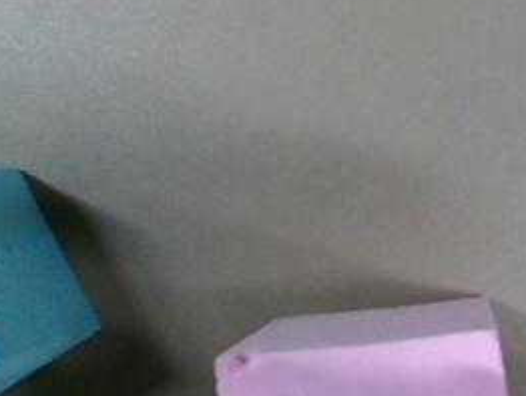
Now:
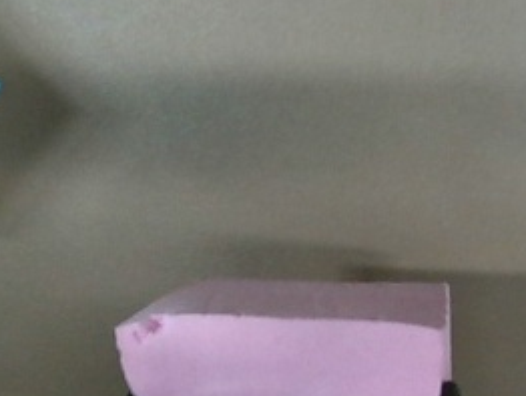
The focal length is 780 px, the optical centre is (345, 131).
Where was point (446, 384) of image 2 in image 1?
on the gripper
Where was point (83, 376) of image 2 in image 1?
out of view
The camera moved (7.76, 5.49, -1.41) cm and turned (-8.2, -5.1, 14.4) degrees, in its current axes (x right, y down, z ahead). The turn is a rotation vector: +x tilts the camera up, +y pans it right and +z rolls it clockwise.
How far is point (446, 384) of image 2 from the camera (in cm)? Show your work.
Same point in image 1: it moves with the camera, so can't triangulate
Depth ~ 15.1 cm
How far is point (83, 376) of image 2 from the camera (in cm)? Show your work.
Same point in image 1: out of view, so can't triangulate
Depth ~ 26.7 cm
